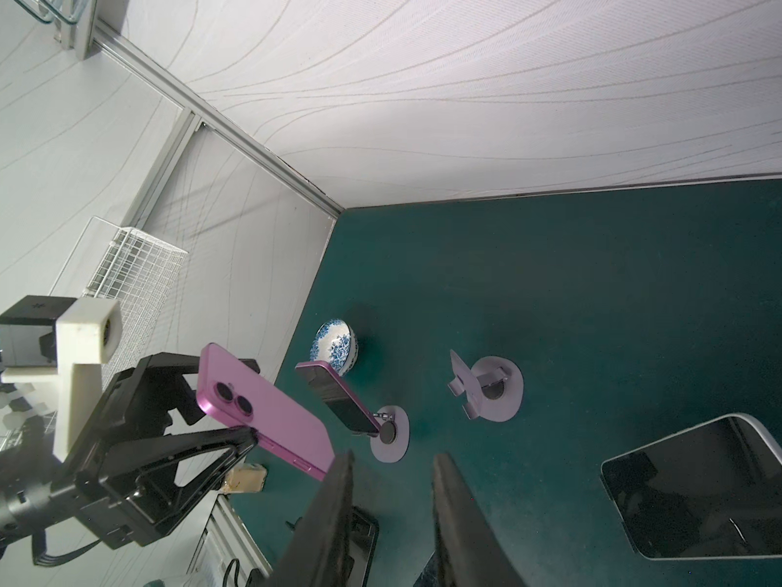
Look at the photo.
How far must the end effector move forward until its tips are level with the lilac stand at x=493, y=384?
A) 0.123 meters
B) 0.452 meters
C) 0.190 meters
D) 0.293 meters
D
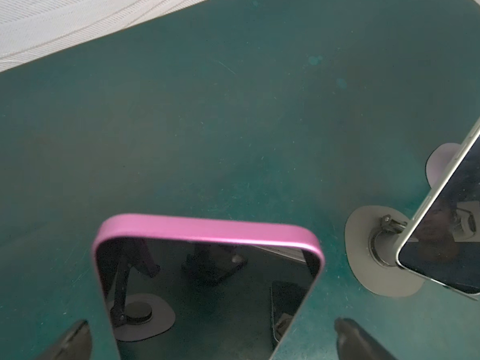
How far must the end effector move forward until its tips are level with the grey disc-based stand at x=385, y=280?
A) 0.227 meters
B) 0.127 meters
B
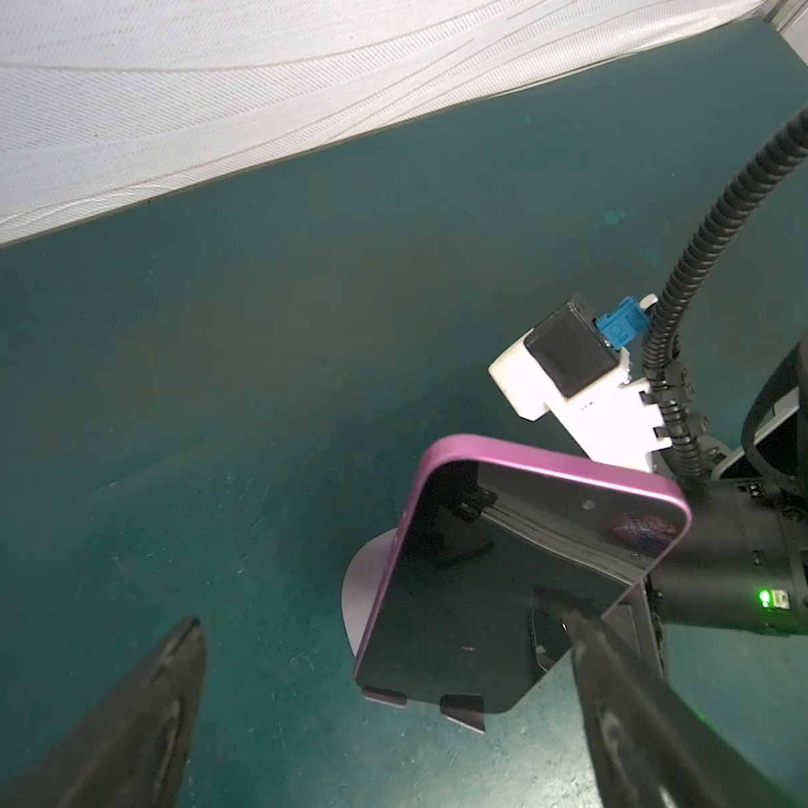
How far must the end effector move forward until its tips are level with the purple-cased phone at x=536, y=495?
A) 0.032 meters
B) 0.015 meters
A
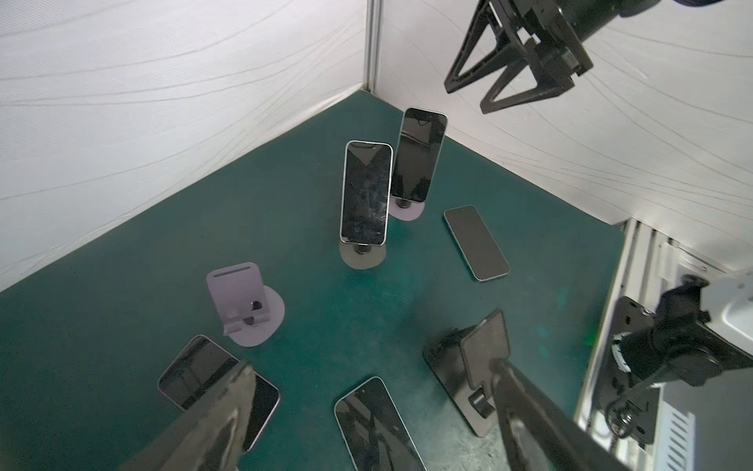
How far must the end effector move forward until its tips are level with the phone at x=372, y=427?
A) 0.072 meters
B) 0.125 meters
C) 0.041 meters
B
